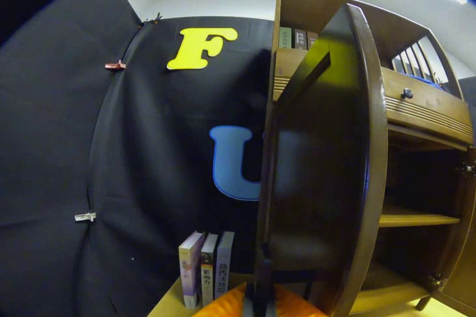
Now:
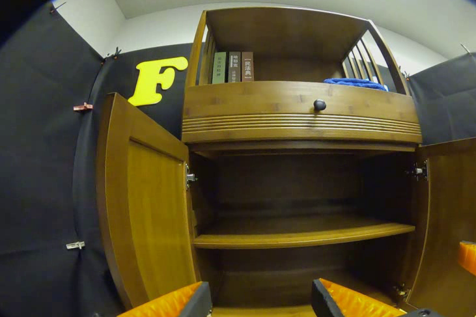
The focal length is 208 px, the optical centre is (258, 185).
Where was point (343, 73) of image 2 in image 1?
[392, 69]
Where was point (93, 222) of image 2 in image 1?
[110, 192]
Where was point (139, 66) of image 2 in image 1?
[184, 32]
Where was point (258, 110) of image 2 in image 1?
hidden
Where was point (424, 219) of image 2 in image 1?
[468, 213]
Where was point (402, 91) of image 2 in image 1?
[458, 96]
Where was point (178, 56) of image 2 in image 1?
[226, 27]
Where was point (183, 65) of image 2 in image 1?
[233, 36]
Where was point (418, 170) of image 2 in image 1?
[468, 168]
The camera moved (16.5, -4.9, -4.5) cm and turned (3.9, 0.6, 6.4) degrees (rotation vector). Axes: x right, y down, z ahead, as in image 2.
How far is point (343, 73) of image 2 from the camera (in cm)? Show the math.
Same point in image 1: (392, 69)
Lens distortion: too large to triangulate
Depth by eye ≈ 79.3 cm
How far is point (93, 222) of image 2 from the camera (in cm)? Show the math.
Same point in image 1: (110, 192)
Lens distortion: too large to triangulate
Depth by eye ≈ 73.9 cm
